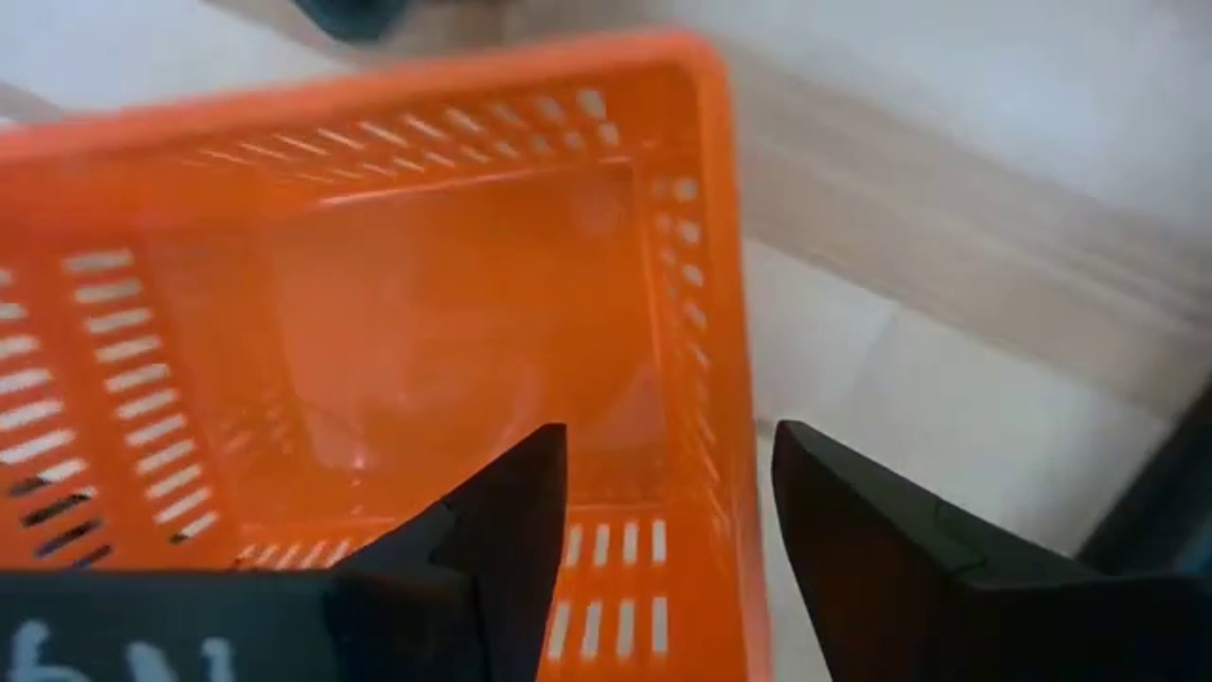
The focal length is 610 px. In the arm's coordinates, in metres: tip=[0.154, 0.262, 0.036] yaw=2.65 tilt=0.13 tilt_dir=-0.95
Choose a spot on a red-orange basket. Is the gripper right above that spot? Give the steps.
Red-orange basket: at (351, 273)
Spot straight below the gripper: (679, 369)
Offset right in the image ≈ -0.084 m
Offset up in the image ≈ 0.021 m
Image right, in the arm's axes = (cos(yaw), sin(yaw)) = (cos(2.65), sin(2.65)) = (-0.882, 0.472)
Image up, in the arm's axes = (-sin(yaw), cos(yaw)) = (-0.472, -0.882)
Move = offset right · image right + offset up · image up = -0.084 · (-0.882, 0.472) + 0.021 · (-0.472, -0.882) = (0.064, -0.058) m
Target = tip + move = (0.154, 0.262) + (0.064, -0.058) = (0.218, 0.204) m
Length of the move = √(0.064² + (-0.058)²) = 0.086 m
Lined up (within 0.02 m)? 0.086 ≥ 0.02, so no
